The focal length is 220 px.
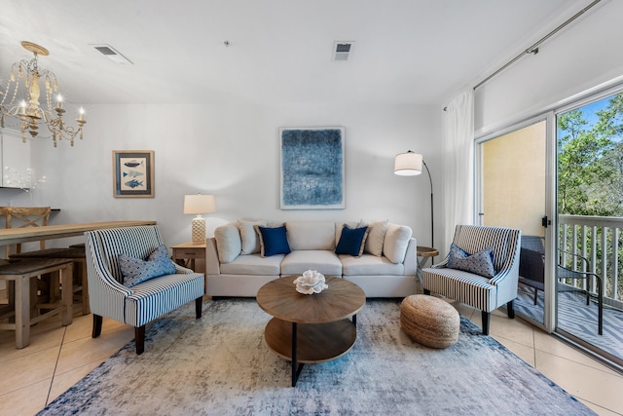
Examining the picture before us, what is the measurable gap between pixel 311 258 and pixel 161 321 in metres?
1.61

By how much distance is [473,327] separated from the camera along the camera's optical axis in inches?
78.4

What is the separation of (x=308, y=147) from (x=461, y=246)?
7.79ft

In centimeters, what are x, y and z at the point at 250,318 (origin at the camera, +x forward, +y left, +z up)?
(216, 61, -109)

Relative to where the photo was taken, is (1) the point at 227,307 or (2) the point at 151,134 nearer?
(1) the point at 227,307

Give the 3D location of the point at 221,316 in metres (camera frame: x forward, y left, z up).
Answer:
(2.21, 0.92, -1.10)

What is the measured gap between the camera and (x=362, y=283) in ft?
8.14

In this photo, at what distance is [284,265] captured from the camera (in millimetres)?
2523

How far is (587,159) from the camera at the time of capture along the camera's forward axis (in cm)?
178

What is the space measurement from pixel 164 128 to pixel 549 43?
178 inches

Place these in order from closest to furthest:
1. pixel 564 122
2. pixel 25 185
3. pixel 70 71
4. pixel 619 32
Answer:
pixel 619 32
pixel 564 122
pixel 70 71
pixel 25 185

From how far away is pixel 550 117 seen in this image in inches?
75.8

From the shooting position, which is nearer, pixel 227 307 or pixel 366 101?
pixel 227 307

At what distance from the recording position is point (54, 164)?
328cm

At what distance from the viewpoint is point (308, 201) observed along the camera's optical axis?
3.32 m

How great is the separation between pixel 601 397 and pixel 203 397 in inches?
92.7

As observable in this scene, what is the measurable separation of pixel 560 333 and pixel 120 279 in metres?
3.86

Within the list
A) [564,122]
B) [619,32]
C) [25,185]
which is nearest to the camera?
[619,32]

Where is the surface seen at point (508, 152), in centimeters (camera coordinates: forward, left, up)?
(243, -221, 62)

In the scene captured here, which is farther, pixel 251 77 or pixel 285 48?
pixel 251 77

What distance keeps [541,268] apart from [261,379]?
103 inches

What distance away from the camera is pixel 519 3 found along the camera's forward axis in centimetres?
163

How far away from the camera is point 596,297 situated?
1798mm
